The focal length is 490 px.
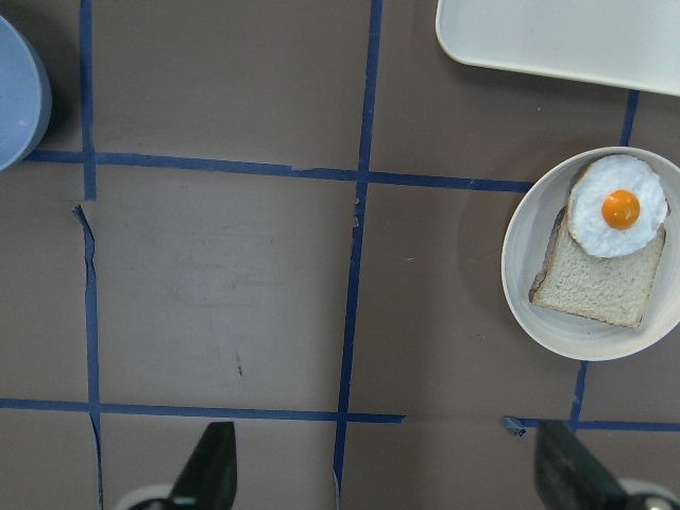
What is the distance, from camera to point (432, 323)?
480 millimetres

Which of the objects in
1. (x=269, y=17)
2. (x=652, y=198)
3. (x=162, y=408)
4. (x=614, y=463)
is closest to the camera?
(x=269, y=17)

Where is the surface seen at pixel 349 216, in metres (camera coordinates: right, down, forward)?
(0.006, -0.038, 0.454)

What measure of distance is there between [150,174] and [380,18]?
0.242 meters

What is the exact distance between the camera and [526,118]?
446 millimetres

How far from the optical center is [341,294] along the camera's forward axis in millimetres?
468

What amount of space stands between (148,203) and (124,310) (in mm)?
104

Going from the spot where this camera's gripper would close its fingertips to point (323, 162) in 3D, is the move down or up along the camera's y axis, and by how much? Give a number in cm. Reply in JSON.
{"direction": "up", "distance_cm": 14.3}

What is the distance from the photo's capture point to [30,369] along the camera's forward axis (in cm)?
46.4

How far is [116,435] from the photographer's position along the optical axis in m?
0.482

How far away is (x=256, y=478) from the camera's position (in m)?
0.501

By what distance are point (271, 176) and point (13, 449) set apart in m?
0.369

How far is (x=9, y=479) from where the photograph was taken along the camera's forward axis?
0.485 meters

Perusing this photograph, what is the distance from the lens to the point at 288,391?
484 mm

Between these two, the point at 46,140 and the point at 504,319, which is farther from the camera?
the point at 504,319

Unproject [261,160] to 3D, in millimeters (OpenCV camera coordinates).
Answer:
(-72, -86, 439)

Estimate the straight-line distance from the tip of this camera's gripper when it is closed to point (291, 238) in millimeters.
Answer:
309

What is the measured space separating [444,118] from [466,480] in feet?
1.209

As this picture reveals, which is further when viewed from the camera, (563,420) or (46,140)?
(563,420)

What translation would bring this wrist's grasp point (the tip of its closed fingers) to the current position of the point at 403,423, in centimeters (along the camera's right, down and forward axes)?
(4.9, 11.1, 33.8)

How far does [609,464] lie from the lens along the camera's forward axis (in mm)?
524

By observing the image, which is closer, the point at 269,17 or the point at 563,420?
the point at 269,17

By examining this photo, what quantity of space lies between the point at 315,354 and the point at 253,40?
289 millimetres

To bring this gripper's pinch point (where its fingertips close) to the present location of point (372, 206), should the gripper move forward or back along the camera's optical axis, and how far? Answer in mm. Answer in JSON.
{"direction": "forward", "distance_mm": 293}

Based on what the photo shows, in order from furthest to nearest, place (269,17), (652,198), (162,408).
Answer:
(162,408) > (652,198) > (269,17)

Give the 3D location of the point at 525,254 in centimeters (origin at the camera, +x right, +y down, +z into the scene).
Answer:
(17.2, -0.2, 46.4)

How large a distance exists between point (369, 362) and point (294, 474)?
0.463 feet
